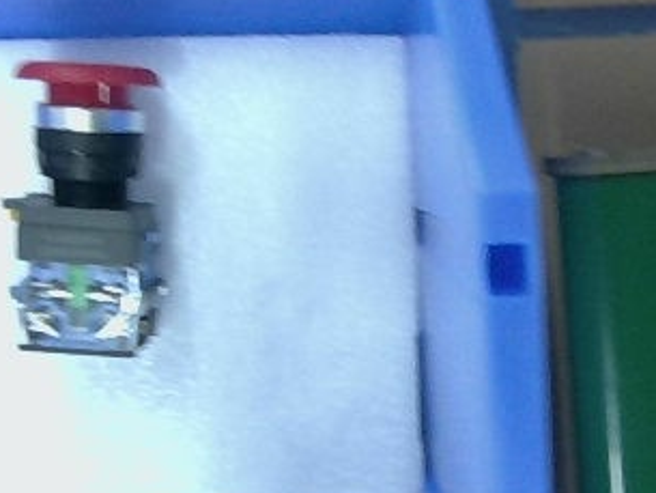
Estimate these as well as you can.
What depth does the camera see point x=254, y=453 at?
[A] 181 mm
[B] 513 mm
[C] 864 mm
[D] 305 mm
D

Distance of point x=263, y=33 relative to point x=254, y=453?
[A] 203 mm
[B] 326 mm
[C] 127 mm
[D] 79 mm
C

From where this photo was taken, how far away is point x=633, y=425?
[A] 265 mm
[B] 383 mm
[C] 552 mm
[D] 184 mm
A

Estimate depth: point x=263, y=33.
[A] 137 mm
[B] 652 mm
[C] 1422 mm
[D] 299 mm
D

How far is point x=117, y=491 from me, looking through this camera?
[A] 574 mm
[B] 163 mm
[C] 306 mm
C

